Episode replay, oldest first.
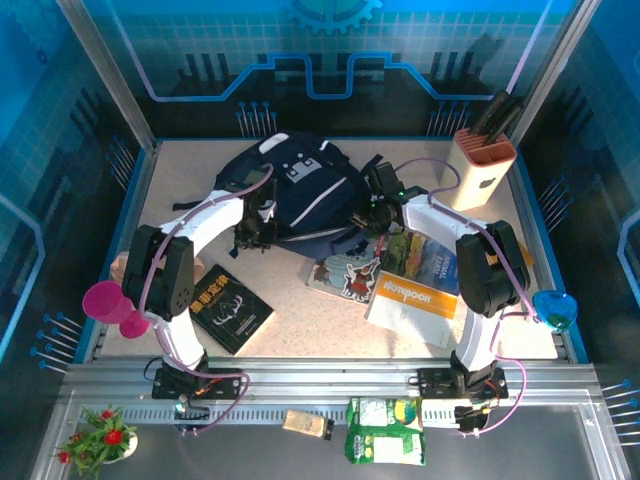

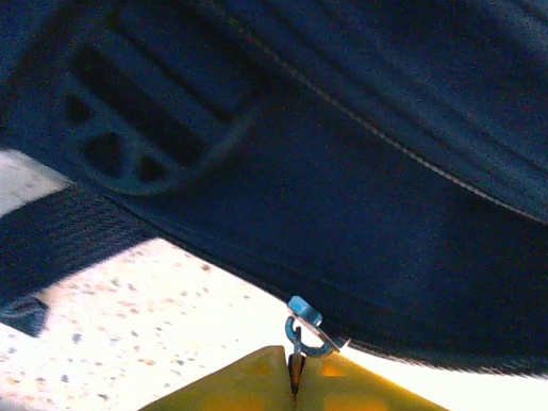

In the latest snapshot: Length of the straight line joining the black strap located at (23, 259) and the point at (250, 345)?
78mm
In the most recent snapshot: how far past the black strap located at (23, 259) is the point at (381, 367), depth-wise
36mm
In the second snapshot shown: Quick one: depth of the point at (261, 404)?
68mm
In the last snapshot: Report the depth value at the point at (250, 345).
149mm
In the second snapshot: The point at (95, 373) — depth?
152mm
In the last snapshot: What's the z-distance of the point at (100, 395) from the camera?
155mm
